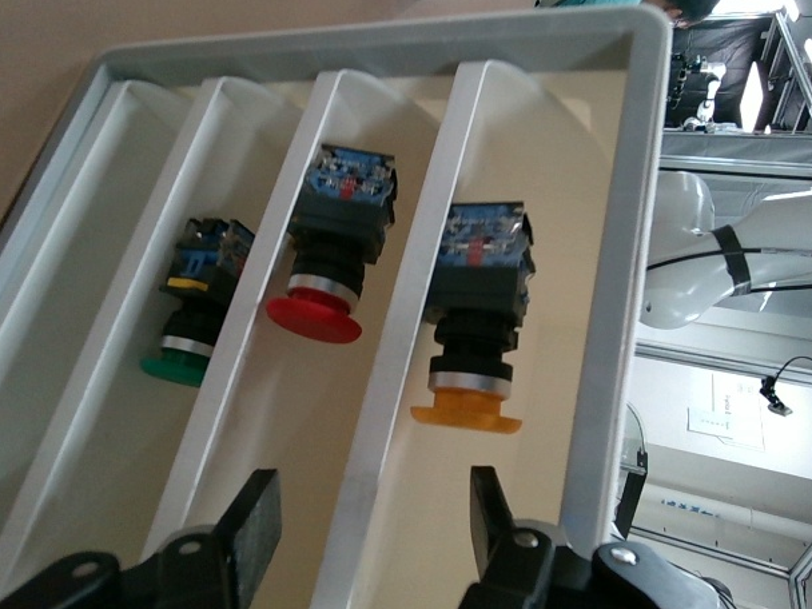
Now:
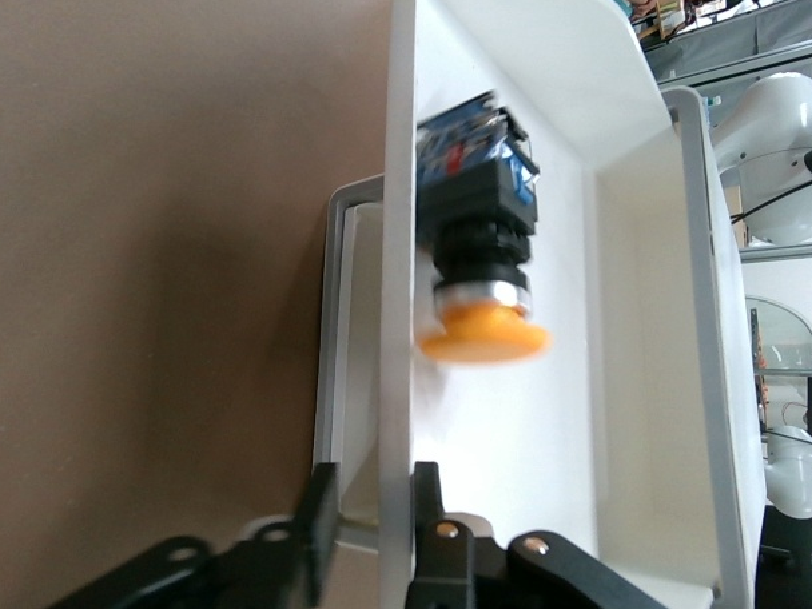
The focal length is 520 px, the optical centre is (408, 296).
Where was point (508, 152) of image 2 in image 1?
moved
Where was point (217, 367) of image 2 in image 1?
out of view
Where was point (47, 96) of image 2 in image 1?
out of view
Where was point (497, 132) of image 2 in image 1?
moved
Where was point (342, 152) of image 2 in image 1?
[143, 14]
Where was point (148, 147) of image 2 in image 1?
out of view
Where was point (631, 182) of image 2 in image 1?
[530, 150]
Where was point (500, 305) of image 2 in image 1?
moved
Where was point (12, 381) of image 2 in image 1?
out of view
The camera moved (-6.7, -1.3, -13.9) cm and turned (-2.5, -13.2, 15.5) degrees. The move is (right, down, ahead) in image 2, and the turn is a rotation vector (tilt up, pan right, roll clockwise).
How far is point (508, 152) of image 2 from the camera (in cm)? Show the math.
Same point in image 1: it moved, so can't triangulate
Estimated depth ≈ 18.4 cm
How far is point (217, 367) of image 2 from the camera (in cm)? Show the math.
Same point in image 1: out of view, so can't triangulate
Estimated depth ≈ 35.1 cm
